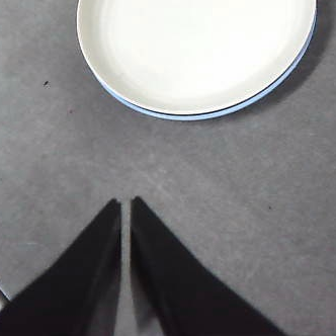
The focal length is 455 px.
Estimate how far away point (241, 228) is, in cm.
33.8
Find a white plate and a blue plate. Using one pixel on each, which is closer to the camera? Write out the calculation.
White plate: at (198, 8), depth ≈ 41.6 cm
Blue plate: at (196, 116), depth ≈ 36.6 cm
Comparison: 36.6 < 41.6
Closer to the camera: blue plate
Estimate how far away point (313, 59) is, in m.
0.376
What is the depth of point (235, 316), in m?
0.070
